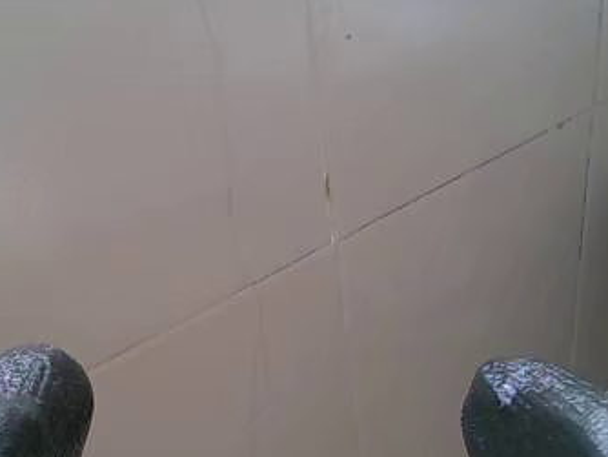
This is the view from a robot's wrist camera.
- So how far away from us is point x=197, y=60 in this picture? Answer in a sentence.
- From the lens, point x=197, y=60 is about 26.5 centimetres away.
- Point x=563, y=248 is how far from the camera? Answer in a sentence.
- The estimated depth of point x=563, y=248 from the camera is 47.6 centimetres.
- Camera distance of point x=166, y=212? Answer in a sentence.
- The range from the camera to point x=166, y=212 is 27.7 centimetres.
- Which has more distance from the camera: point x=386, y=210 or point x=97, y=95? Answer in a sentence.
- Checking point x=97, y=95 against point x=386, y=210, the farther from the camera turns out to be point x=386, y=210.
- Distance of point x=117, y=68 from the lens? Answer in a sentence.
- As far as I can tell, point x=117, y=68 is 24.5 centimetres from the camera.
